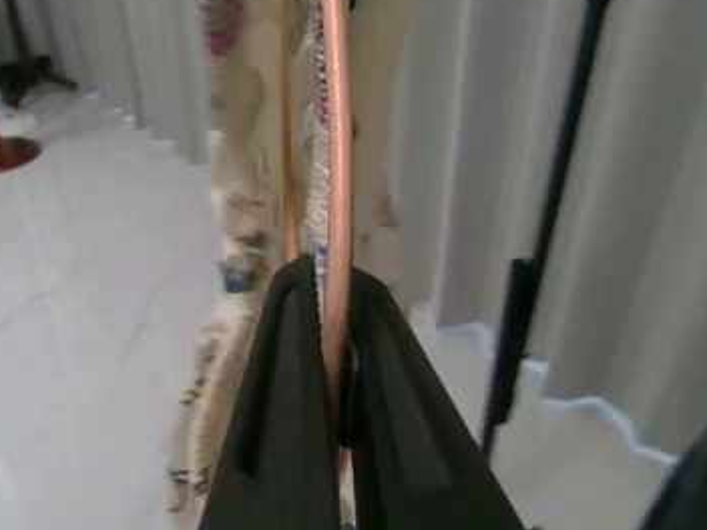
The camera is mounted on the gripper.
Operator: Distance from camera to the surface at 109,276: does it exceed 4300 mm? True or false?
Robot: False.
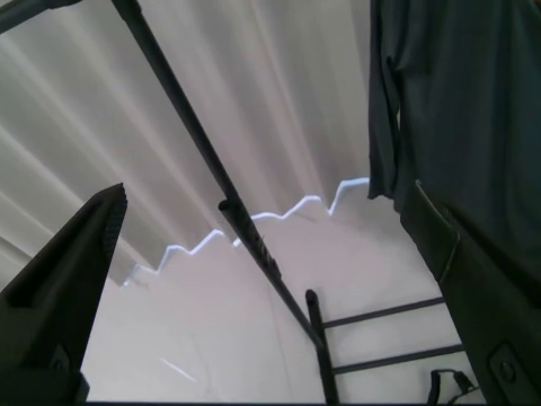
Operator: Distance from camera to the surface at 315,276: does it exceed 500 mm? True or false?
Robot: True.
